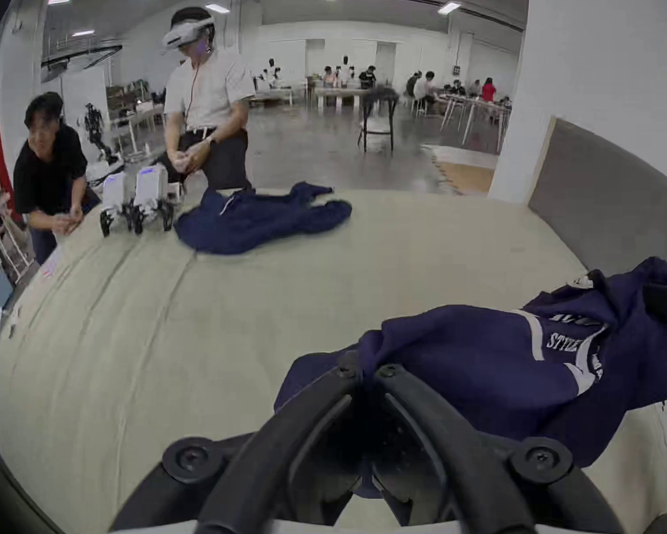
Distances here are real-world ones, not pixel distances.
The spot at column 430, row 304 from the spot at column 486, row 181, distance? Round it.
231 centimeters
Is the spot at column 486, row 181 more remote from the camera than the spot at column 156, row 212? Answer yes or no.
yes
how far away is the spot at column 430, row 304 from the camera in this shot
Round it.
45 centimeters
